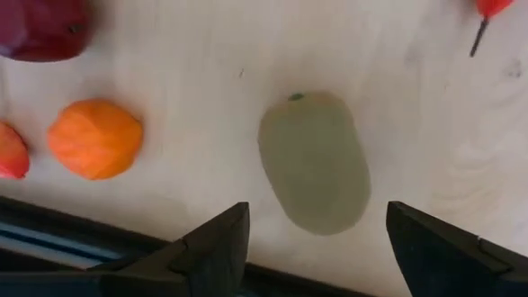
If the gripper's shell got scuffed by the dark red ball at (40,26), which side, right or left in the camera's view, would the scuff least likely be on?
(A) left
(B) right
B
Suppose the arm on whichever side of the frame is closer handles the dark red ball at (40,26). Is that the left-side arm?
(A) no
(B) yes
B
